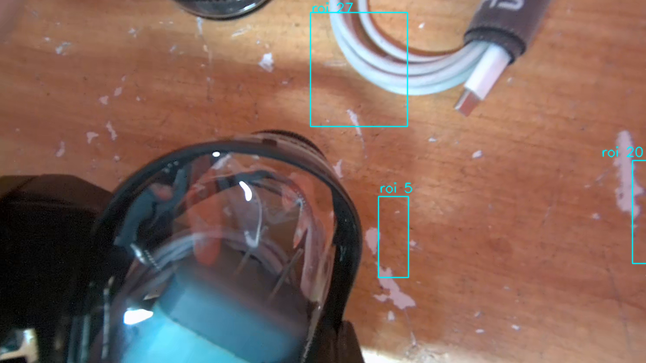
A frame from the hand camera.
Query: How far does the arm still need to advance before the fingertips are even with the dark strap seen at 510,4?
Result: Approximately 40 mm
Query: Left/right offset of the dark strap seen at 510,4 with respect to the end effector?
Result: 52 mm right
